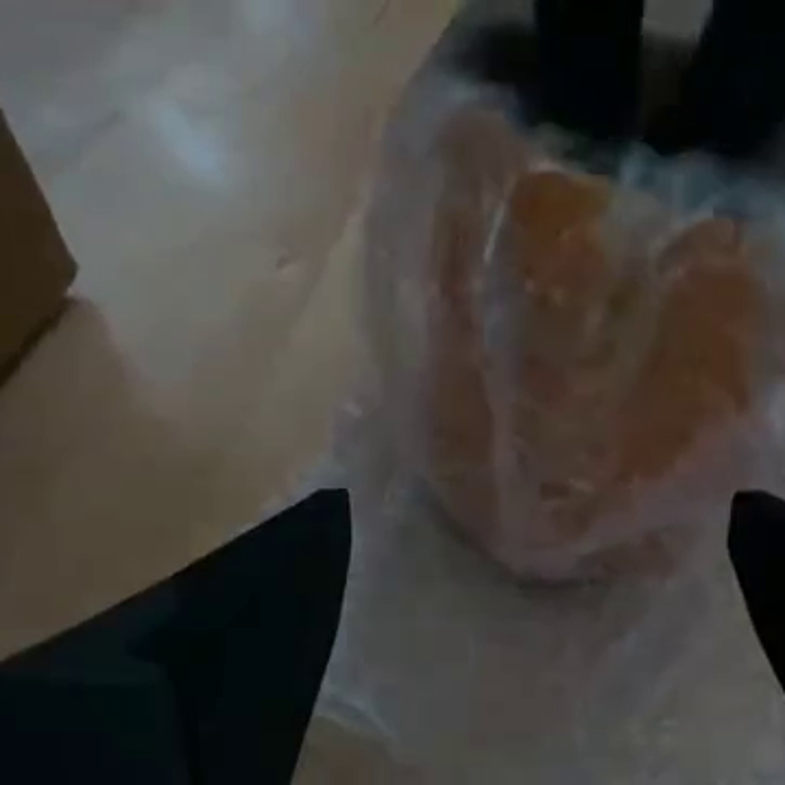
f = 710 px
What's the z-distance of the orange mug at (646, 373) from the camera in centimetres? 12.1 cm
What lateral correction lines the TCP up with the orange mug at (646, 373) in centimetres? 1.9 cm to the right
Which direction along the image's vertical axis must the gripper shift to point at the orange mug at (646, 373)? up
